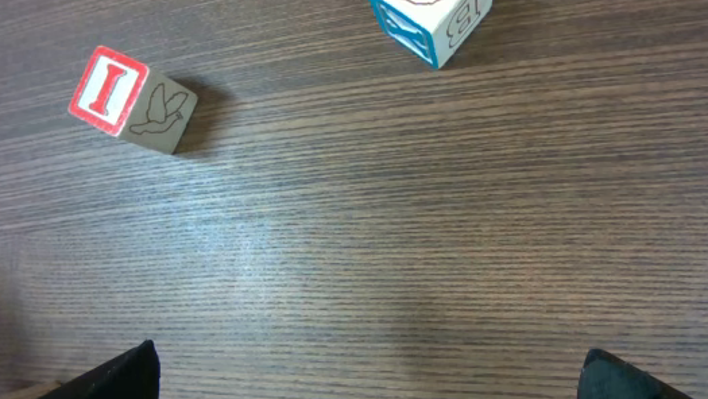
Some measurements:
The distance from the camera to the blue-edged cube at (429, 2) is 13.8 cm.
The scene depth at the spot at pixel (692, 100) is 13.9 cm.
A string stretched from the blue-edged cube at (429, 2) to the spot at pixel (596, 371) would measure 11.3 cm.
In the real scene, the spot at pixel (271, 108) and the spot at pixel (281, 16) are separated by 4.0 cm, point to point.
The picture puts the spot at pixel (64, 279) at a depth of 20.4 cm.
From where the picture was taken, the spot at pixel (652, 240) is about 13.7 cm away.
